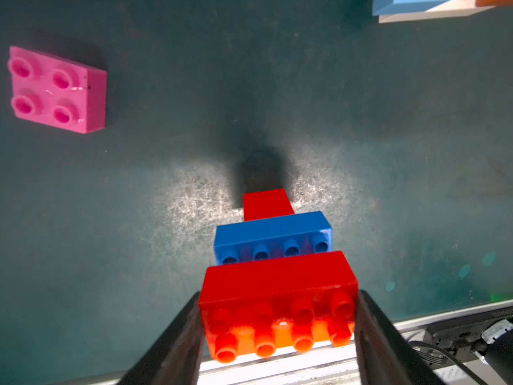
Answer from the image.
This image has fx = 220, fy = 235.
If the pink brick at (x=59, y=88) were pushed sideways toward the image's nearest edge, would it go left or right?
=> left
Which side of the pink brick at (x=59, y=88), right or left, should a spoon go if it must sit between the pink brick at (x=59, y=88) and the blue brick at (x=294, y=234) in the picture?
=> right
